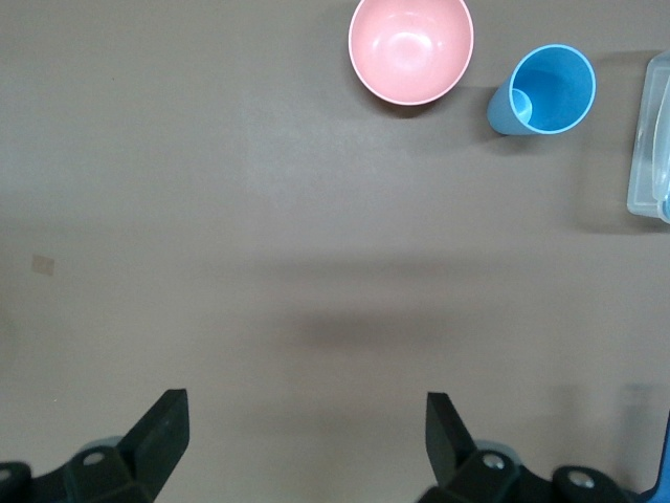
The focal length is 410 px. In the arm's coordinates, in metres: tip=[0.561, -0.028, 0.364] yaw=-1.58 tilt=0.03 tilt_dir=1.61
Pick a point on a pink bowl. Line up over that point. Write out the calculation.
Pink bowl: at (410, 46)
Going straight down, the gripper lands at: (335, 265)
Offset right in the image: about 0.093 m
Offset up in the image: about 0.263 m
Image right, in the arm's axes = (cos(yaw), sin(yaw)) = (cos(-1.58), sin(-1.58)) = (-0.009, -1.000)
Image up, in the arm's axes = (-sin(yaw), cos(yaw)) = (1.000, -0.009)
Move = offset right * image right + offset up * image up = 0.093 * (-0.009, -1.000) + 0.263 * (1.000, -0.009) = (0.262, -0.095) m
New position = tip + move = (0.561, -0.028) + (0.262, -0.095) = (0.823, -0.123) m
Length of the move = sqrt(0.262^2 + (-0.095)^2) = 0.279 m
Lined up before the move (within 0.02 m)? 0.279 >= 0.02, so no
